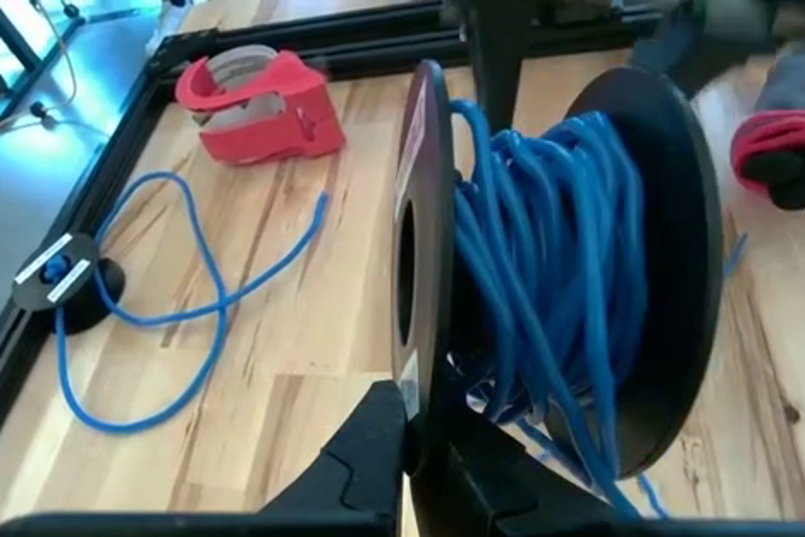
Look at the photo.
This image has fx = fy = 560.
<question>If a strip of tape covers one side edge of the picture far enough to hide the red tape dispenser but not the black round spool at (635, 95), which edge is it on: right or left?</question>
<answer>left</answer>
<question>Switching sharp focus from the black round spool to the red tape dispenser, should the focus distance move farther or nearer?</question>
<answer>farther</answer>
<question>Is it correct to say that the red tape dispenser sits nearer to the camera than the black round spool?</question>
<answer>no</answer>
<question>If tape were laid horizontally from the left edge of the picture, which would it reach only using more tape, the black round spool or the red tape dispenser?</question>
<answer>the black round spool</answer>
